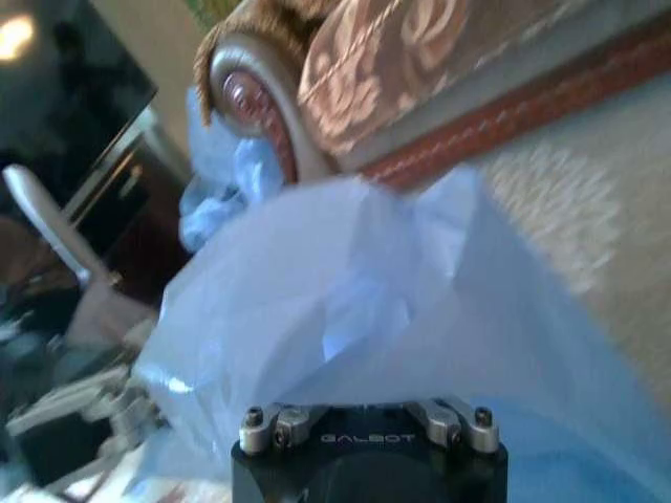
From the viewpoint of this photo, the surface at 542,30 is 58.4 cm away.
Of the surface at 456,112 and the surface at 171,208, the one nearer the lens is the surface at 456,112.
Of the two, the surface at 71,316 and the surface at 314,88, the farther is the surface at 71,316.
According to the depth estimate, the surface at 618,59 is 62.0 cm from the camera.
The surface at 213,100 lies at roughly 102.3 cm from the camera.
